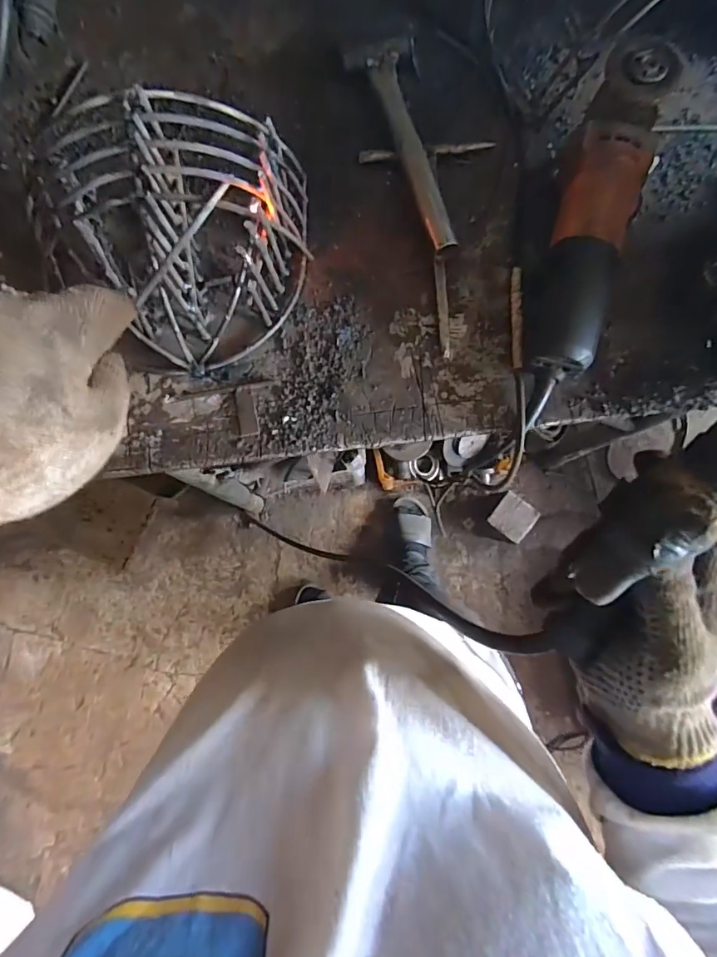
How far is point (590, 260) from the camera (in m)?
0.39
